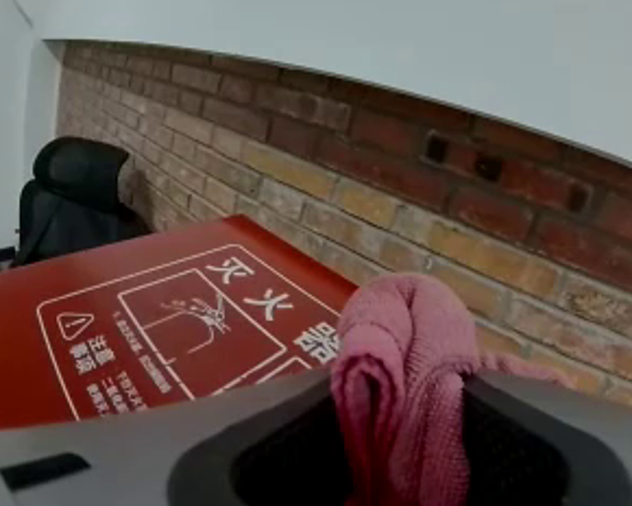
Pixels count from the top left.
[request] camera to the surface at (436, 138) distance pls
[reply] Approx. 407 millimetres
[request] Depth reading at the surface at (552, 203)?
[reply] Approx. 331 millimetres
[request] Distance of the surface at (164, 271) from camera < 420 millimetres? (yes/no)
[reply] Yes
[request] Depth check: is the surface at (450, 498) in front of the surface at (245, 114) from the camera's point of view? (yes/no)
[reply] Yes
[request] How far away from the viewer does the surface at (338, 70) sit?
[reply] Approx. 332 millimetres
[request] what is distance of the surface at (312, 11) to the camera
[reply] Approx. 335 millimetres
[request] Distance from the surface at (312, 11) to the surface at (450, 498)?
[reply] Approx. 439 millimetres
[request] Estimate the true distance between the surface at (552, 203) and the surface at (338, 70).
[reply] Approx. 305 millimetres
